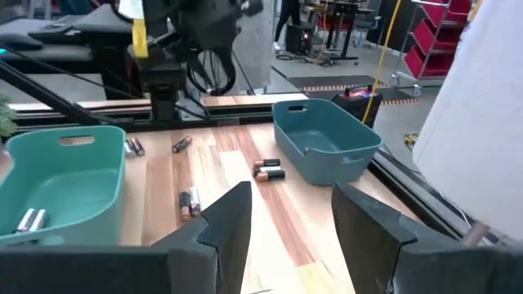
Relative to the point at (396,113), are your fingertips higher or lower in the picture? In the picture, the fingertips appear lower than the point at (396,113).
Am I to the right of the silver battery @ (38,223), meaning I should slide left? yes
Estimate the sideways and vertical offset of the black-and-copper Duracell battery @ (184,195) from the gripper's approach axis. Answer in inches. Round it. It's 5in to the left and 6in down.
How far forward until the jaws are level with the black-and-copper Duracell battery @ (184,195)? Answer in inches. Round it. Around 10in forward.
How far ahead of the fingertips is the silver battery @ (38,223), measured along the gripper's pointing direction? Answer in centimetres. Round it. The silver battery @ (38,223) is 17cm ahead.
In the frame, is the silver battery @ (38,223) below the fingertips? Yes.
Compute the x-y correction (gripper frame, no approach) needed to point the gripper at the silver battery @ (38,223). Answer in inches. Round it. It's 11in to the left and 6in down.
